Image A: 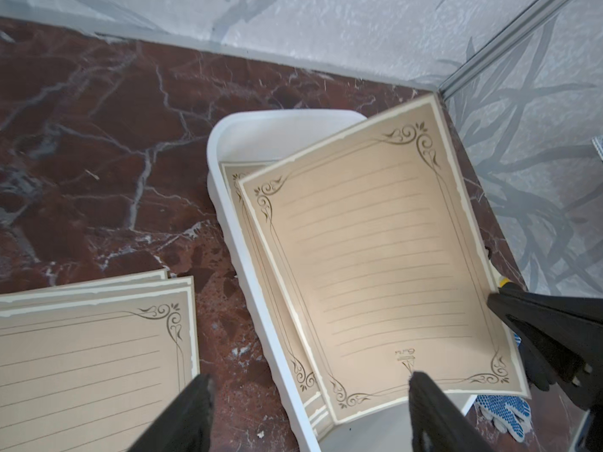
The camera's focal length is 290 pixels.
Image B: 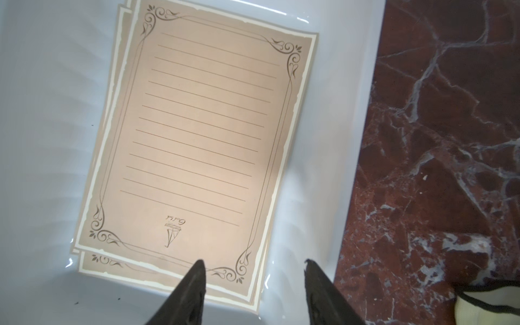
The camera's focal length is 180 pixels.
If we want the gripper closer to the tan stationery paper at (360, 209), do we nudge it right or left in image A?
right
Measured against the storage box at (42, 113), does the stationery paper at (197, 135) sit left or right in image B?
right
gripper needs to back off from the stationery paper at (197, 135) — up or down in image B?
down
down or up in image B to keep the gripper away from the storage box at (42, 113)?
down
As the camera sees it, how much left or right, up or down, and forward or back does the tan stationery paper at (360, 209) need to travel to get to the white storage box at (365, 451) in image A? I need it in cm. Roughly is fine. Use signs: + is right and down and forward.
[1, 22, 5]
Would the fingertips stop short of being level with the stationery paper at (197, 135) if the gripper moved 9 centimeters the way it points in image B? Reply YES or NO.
YES.
